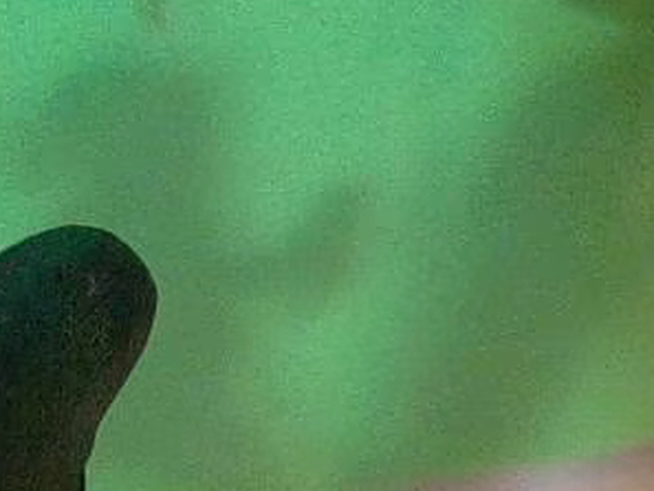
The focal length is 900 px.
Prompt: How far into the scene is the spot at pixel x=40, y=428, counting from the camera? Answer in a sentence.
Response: In this image, the depth of the spot at pixel x=40, y=428 is roughly 7.4 cm.

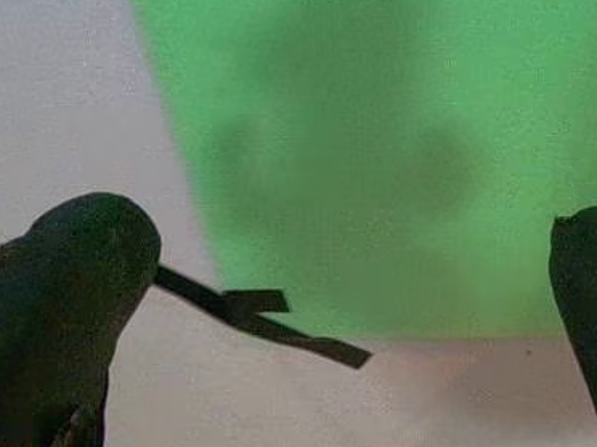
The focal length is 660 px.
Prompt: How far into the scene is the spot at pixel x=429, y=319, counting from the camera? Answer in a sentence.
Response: In this image, the depth of the spot at pixel x=429, y=319 is roughly 30.5 cm.

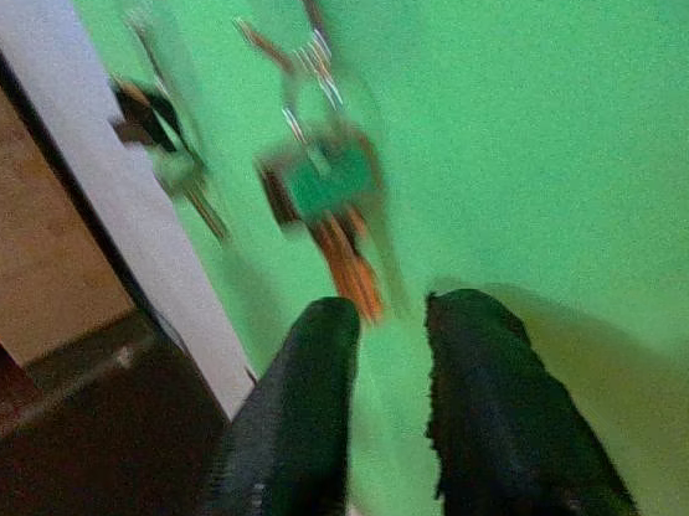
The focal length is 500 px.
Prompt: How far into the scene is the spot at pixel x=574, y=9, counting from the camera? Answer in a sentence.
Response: In this image, the depth of the spot at pixel x=574, y=9 is roughly 6.2 cm.

